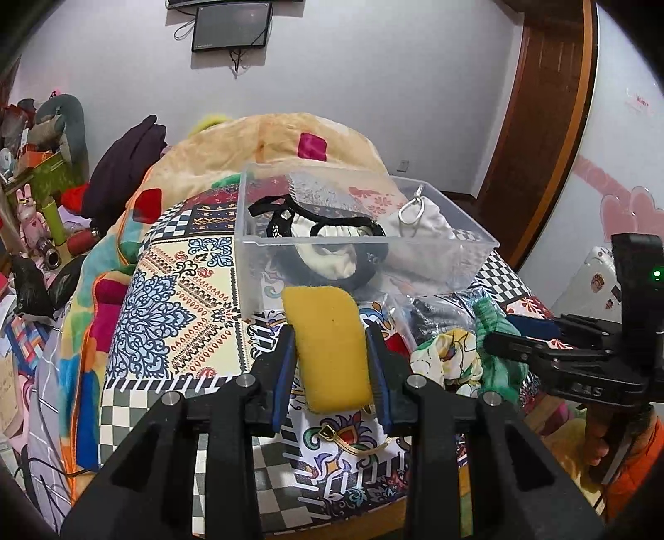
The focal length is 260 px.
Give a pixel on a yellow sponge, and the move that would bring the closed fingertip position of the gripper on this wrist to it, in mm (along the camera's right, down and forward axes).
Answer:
(327, 344), offset (-2, 1, -15)

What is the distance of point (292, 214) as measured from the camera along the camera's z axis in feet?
0.89

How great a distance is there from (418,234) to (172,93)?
1515 mm

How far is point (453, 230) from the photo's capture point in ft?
0.96

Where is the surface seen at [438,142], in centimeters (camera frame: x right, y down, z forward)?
(80.8, -96.1, 166.1)

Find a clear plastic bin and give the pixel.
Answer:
(356,232)

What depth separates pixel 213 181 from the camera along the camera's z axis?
0.52 metres

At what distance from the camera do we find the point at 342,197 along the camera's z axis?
0.33 metres

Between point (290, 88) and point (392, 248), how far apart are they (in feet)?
4.68

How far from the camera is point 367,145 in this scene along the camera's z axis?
30.60 inches

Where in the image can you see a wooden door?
[535,104]

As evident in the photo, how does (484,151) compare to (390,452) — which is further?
(484,151)

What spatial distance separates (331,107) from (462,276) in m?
1.45

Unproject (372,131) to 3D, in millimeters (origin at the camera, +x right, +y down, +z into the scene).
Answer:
(264, -894, 1494)

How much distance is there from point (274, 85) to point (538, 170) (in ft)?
6.25

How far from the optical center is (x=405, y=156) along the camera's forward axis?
1.68m

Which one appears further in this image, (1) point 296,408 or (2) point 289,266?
(2) point 289,266

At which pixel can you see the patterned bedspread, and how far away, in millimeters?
(165, 307), 184 millimeters

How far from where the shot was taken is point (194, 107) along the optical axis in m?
1.06

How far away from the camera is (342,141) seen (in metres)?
0.71
